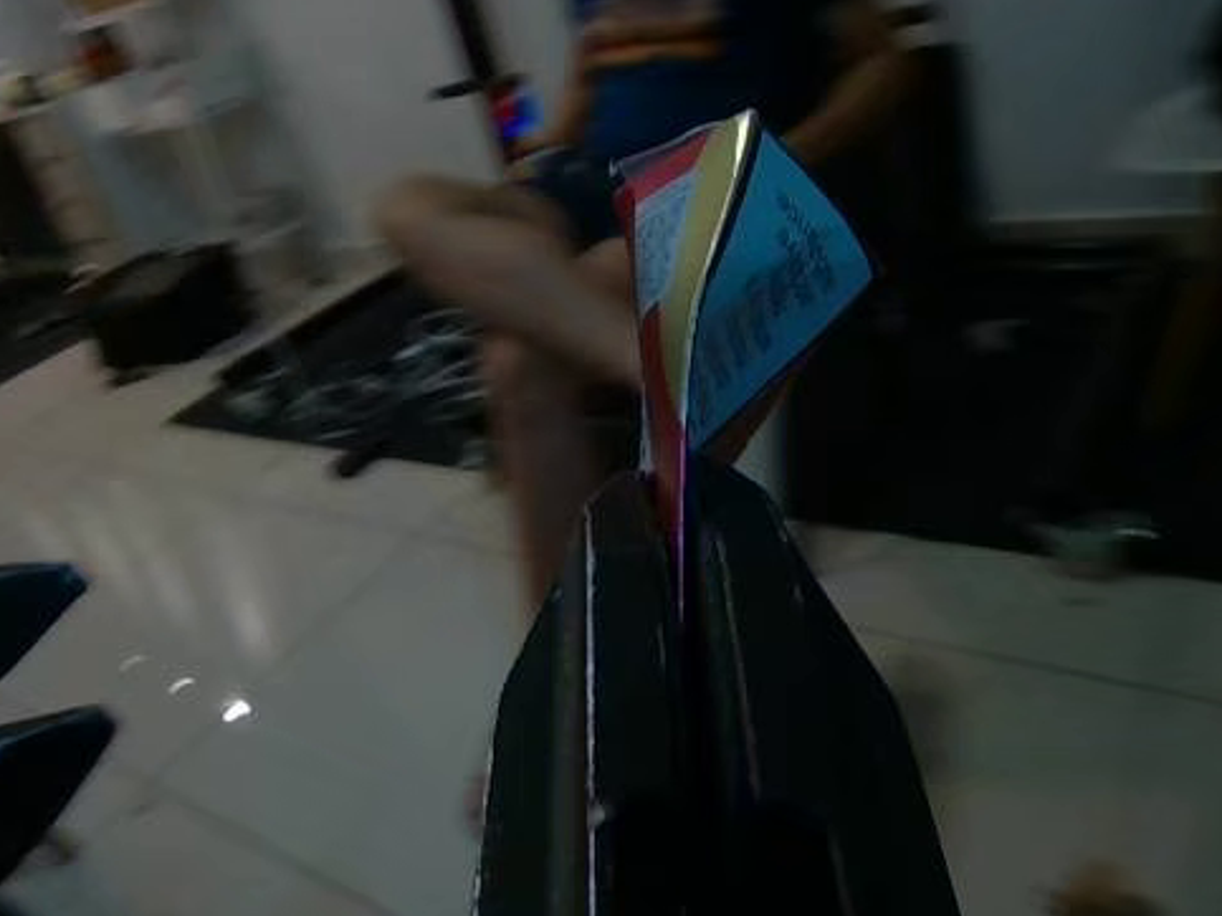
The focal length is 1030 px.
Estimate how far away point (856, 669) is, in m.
0.077
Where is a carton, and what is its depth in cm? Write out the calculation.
Location: (727, 297)
Endpoints: (639, 328), (846, 310)
Span in the image = √((846 − 639)² + (328 − 310)²) = 208 px
Real span ≈ 2.5 cm
Distance from the camera = focal length × real span ÷ span in the image = 1030 × 2.5 ÷ 208 = 12.4 cm
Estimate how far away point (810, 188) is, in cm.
12.5
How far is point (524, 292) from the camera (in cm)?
105.0
